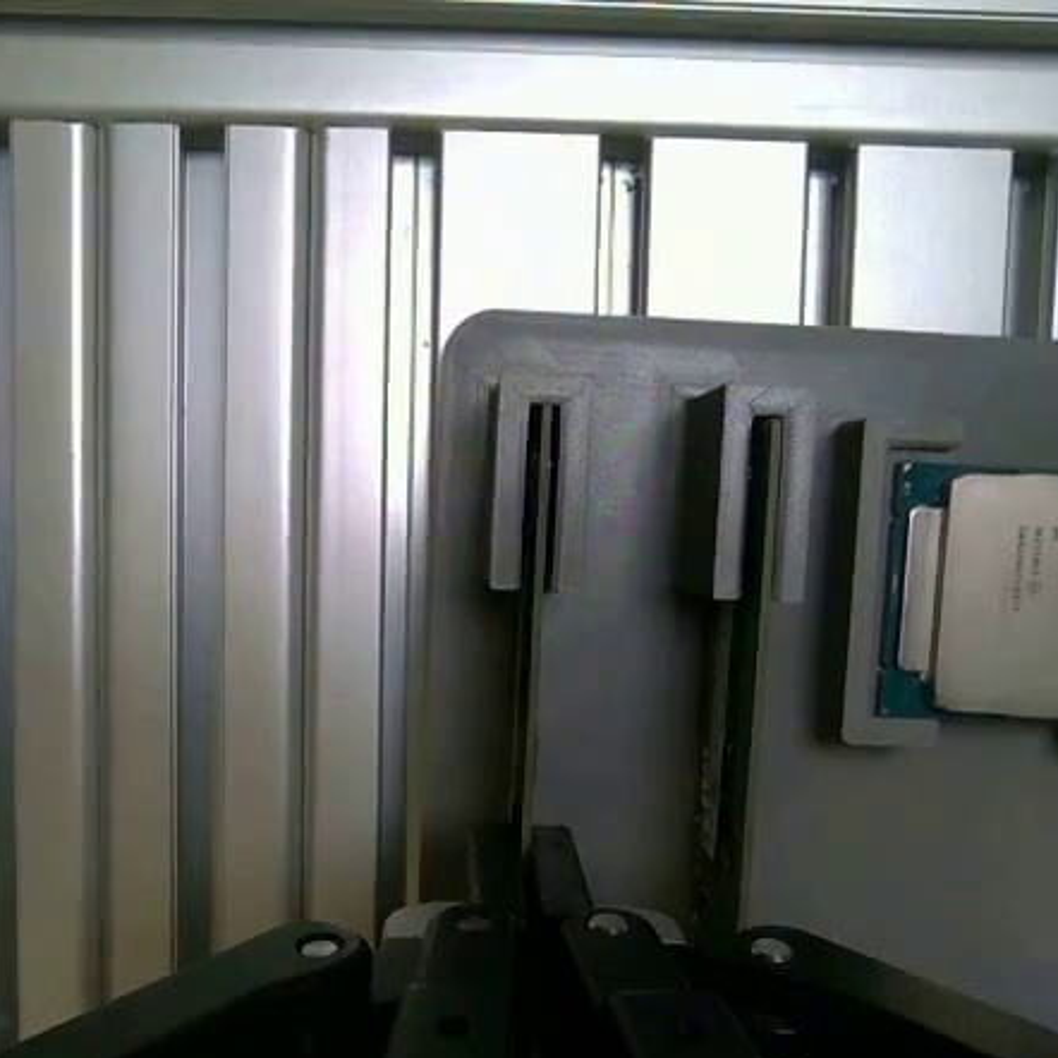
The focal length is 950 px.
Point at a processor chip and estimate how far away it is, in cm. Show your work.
Location: (1032, 590)
Endpoints: (1027, 717), (1040, 476)
Size in the image = √((1040 − 1027)² + (717 − 476)²) = 241 px
True size ≈ 4.2 cm
Distance from the camera = focal length × true size ÷ size in the image = 950 × 4.2 ÷ 241 = 16.6 cm
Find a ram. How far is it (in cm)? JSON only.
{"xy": [530, 647], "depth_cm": 16.8}
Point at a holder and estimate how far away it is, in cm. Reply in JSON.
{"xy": [637, 719], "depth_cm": 17.6}
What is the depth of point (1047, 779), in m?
0.178
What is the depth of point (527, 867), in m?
0.138
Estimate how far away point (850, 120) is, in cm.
17.8
